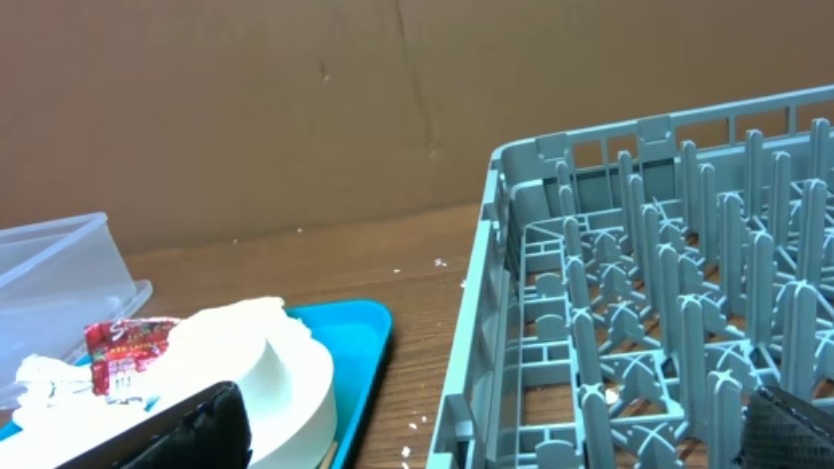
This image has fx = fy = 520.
> Swinging the camera to the left, is the red snack wrapper at [129, 344] lost from view later or earlier than the middle of the current shot?
later
> If the centre marker had to be moved to sit on the red snack wrapper at [129, 344], should the marker go left or right?
left
